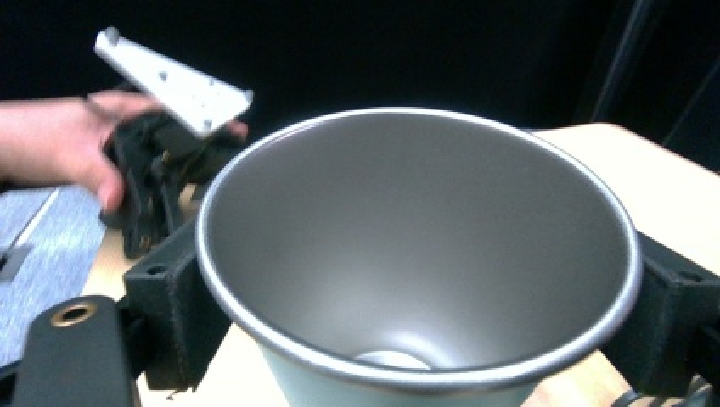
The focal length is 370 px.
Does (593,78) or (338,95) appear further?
(593,78)

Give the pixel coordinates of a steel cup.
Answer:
(416,253)

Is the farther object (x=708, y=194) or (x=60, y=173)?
(x=708, y=194)

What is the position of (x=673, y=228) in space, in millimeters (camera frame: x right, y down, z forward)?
(274, 22, 320)

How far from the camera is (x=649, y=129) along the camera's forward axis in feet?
3.908

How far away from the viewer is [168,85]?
223 millimetres

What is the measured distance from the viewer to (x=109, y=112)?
25.4 centimetres

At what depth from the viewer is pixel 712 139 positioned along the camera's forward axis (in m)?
1.075

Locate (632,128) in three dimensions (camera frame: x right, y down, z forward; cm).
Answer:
(91.8, -25.3, 123.1)

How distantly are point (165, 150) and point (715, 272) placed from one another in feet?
1.335

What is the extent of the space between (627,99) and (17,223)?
7.678ft

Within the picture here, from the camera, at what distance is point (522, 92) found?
1227 millimetres

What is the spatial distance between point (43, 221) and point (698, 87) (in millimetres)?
2345

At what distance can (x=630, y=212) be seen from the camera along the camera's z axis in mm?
338

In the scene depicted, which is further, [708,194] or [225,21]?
[225,21]

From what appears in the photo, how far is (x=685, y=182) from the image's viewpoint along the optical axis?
38.0 cm

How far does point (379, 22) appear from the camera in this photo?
0.947 meters

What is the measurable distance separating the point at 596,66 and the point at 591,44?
8.2 centimetres
